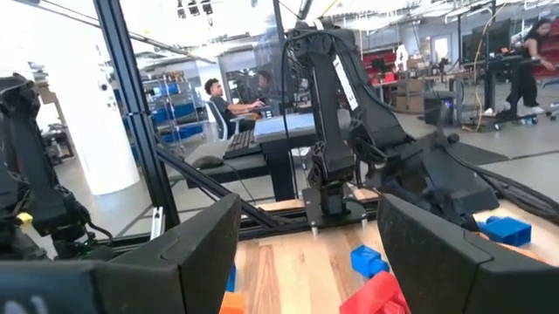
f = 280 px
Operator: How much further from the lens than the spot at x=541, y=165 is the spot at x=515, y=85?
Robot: approx. 1.20 meters
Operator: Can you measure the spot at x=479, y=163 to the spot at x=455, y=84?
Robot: approx. 1.87 meters
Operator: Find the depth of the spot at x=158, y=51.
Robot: approx. 4.22 meters
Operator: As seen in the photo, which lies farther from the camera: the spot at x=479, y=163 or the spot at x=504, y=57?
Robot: the spot at x=504, y=57
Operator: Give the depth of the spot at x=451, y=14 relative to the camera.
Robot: approx. 4.11 meters
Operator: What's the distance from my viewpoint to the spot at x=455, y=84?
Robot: approx. 4.25 meters
